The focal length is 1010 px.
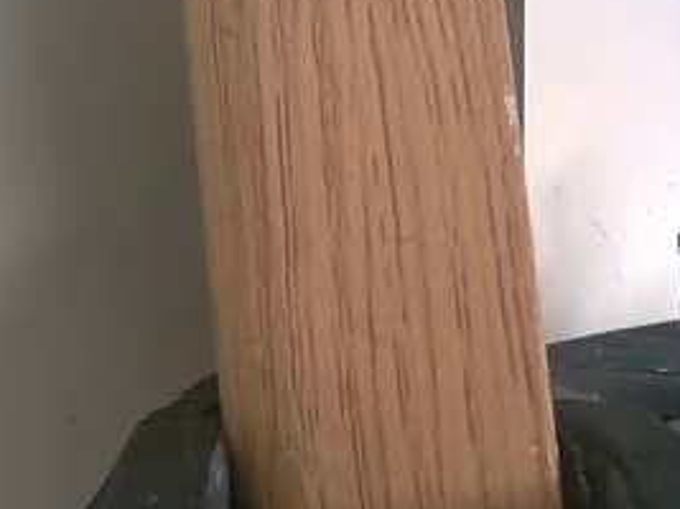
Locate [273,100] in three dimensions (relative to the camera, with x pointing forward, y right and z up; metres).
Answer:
(0.085, -0.006, 0.013)

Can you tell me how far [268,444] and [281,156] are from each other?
0.93 inches

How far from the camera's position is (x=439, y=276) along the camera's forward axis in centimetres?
8.0

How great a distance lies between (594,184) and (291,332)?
0.857ft

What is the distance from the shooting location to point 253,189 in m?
0.083

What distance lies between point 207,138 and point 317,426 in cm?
2.7

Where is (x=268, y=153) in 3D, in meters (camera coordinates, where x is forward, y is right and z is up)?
(0.084, -0.006, 0.008)

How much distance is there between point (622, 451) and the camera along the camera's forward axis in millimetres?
75

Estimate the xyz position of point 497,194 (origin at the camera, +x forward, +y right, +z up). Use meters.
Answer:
(0.083, 0.013, 0.005)

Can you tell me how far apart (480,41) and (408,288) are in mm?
24

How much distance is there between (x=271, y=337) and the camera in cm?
7.9

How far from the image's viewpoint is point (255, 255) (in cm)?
8.1

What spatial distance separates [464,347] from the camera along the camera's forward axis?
78mm

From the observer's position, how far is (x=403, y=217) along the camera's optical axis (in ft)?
0.267

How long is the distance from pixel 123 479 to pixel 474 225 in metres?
0.034

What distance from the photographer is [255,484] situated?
7.7 centimetres

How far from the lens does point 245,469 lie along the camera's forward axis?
0.078m
